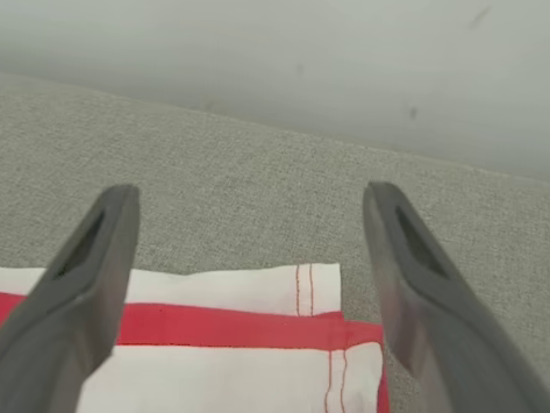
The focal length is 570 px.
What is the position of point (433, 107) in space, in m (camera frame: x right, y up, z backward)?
(0.109, 0.068, -0.390)

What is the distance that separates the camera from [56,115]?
12.31 inches

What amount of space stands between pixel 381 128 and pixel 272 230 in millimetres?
196

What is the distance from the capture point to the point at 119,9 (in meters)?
0.423

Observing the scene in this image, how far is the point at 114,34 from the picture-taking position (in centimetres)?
44.5

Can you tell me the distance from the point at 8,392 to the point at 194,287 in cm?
16.8

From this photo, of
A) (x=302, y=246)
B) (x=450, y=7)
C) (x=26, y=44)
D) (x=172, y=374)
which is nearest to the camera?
(x=172, y=374)

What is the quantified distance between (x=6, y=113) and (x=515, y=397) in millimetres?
313

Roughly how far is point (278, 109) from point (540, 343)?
27.8 cm

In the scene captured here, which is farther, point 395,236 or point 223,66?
point 223,66

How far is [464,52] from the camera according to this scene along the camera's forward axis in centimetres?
34.6

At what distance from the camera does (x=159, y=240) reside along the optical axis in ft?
0.828

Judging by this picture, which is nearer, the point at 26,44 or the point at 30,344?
the point at 30,344

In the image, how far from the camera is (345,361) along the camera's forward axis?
21.5 cm

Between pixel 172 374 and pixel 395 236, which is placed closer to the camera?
pixel 395 236

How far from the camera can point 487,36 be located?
1.089 ft

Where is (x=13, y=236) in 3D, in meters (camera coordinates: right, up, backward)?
(-0.116, -0.013, -0.253)

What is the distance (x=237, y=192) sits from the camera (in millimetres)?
271

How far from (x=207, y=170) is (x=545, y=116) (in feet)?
0.738

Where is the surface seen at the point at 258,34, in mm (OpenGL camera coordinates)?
(-12, 121, -394)

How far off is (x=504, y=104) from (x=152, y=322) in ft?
0.868

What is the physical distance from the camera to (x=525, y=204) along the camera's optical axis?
0.885 feet

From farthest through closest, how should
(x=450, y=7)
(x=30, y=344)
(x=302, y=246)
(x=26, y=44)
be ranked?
1. (x=26, y=44)
2. (x=450, y=7)
3. (x=302, y=246)
4. (x=30, y=344)
